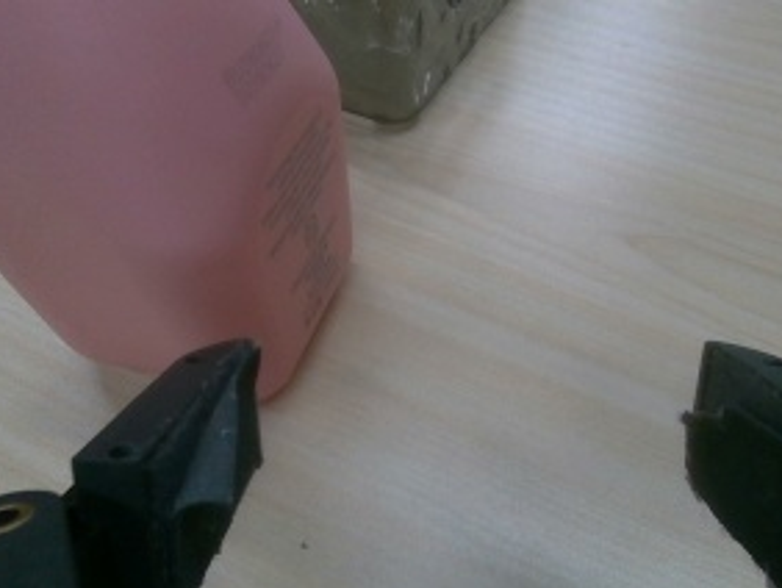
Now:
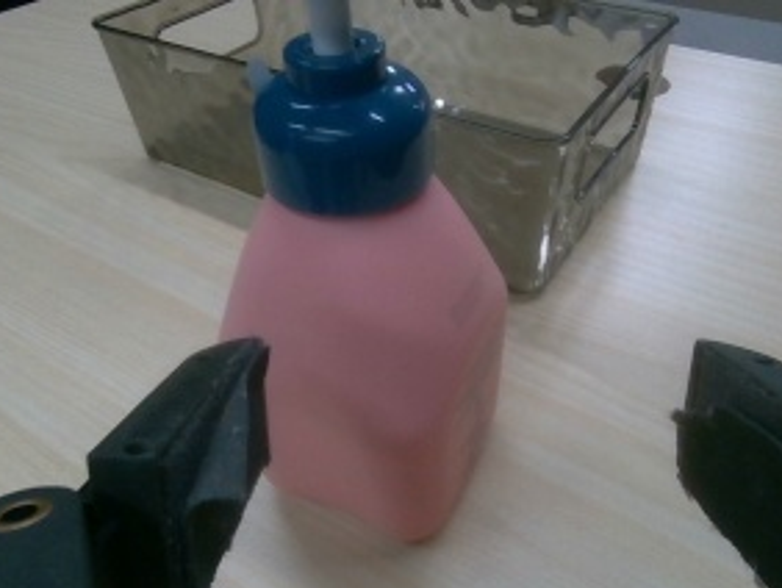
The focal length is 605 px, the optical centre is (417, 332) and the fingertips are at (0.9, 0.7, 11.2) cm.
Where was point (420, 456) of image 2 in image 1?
[217, 285]
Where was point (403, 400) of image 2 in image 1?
[176, 208]
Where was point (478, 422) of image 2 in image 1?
[318, 256]
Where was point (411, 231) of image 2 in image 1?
out of view
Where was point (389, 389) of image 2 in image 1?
[153, 193]
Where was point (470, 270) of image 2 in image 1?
[255, 24]
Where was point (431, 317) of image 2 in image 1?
[197, 86]
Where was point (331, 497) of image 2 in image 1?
[143, 359]
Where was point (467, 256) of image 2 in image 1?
[251, 7]
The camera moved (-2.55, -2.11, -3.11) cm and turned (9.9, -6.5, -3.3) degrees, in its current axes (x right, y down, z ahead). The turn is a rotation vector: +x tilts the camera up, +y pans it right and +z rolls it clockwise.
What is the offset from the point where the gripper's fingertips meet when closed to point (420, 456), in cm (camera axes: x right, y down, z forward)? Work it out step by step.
In image 1: (217, 285)
Lens distortion: small
Without the rotation = (217, 285) rotated by (-9.9, 6.5, 3.3) degrees = (291, 381)
Disparity in x = 291 - 420 = -129 px
Pixels from centre = 291 - 417 = -126 px
Depth = (focal length * move right - pixels from centre * move ahead) / disparity = (605 * (-2.55) - (-126) * (-3.11)) / (-129) = (-1542.75 - 391.86) / (-129) = -1934.61 / (-129) = 15.0 cm
Right of the camera = (x - centre x) * depth / focal length = (420 - 417) * 15.0 / 605 = 0.1 cm
Down from the camera = (y - centre y) * depth / focal length = (456 - 332) * 15.0 / 605 = 3.1 cm
From the fingertips = (right, down, depth) - fingertips = (0.1, 3.1, 15.0) - (0.9, 0.7, 11.2) = (-0.8, 2.4, 3.8) cm
Between the fingers? no
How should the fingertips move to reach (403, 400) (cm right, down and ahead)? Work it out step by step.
In image 1: (176, 208)
Lens distortion: small
Without the rotation = (176, 208) rotated by (-9.9, 6.5, 3.3) degrees = (261, 306)
Disparity in x = 261 - 403 = -142 px
Pixels from centre = 261 - 417 = -156 px
Depth = (focal length * move right - pixels from centre * move ahead) / disparity = (605 * (-2.55) - (-156) * (-3.11)) / (-142) = (-1542.75 - 485.16) / (-142) = -2027.91 / (-142) = 14.3 cm
Right of the camera = (x - centre x) * depth / focal length = (403 - 417) * 14.3 / 605 = -0.3 cm
Down from the camera = (y - centre y) * depth / focal length = (400 - 332) * 14.3 / 605 = 1.6 cm
From the fingertips = (right, down, depth) - fingertips = (-0.3, 1.6, 14.3) - (0.9, 0.7, 11.2) = (-1.2, 0.9, 3.1) cm
Between the fingers? no
